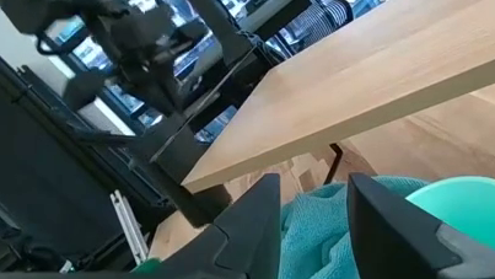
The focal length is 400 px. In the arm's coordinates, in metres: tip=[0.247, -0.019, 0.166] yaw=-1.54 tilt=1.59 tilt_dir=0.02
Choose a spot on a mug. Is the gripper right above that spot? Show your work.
Mug: pixel (469, 212)
Spot straight below the gripper: below the picture
Gap right in the picture ≈ 0.034 m
Gap up in the picture ≈ 0.098 m
Picture right, in the arm's axes = (cos(yaw), sin(yaw)) = (cos(-1.54), sin(-1.54)) = (0.031, -1.000)
Picture up, in the arm's axes = (-sin(yaw), cos(yaw)) = (1.000, 0.031)
Move = gap right × picture right + gap up × picture up = 0.034 × (0.031, -1.000) + 0.098 × (1.000, 0.031) = (0.099, -0.031) m
New position = tip + move = (0.247, -0.019) + (0.099, -0.031) = (0.346, -0.050) m
Length of the move = √(0.099² + (-0.031)²) = 0.104 m
Lined up (within 0.02 m)? 0.104 ≥ 0.02, so no
